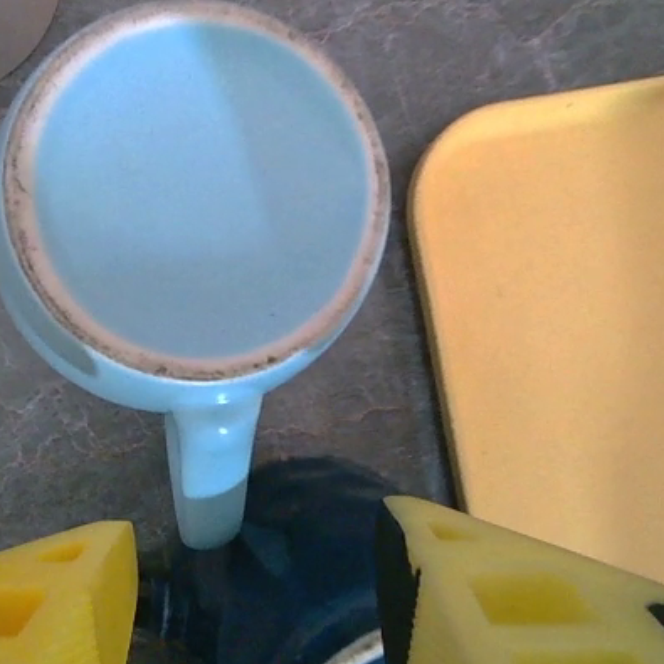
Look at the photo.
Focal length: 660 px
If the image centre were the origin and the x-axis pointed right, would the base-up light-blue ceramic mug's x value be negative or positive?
Negative.

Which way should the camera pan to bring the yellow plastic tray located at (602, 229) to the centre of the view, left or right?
Right.

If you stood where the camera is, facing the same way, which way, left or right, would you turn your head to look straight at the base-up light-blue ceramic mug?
Left.

